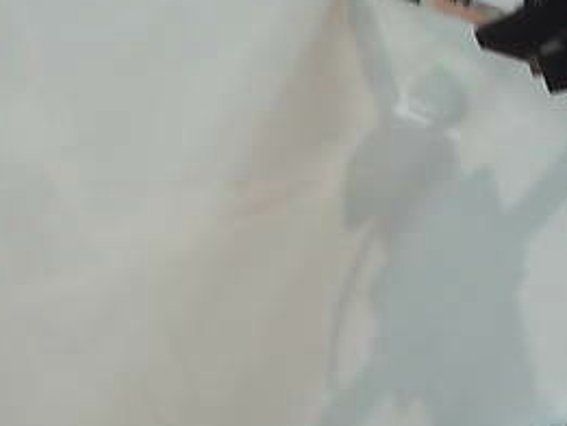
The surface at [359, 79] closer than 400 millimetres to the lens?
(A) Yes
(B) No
B

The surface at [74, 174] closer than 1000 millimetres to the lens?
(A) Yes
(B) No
A

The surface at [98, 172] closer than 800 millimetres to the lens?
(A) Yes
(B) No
A

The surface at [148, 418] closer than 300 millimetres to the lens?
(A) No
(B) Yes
A

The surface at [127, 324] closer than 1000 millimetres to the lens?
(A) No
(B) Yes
B

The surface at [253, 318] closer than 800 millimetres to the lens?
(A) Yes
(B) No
A

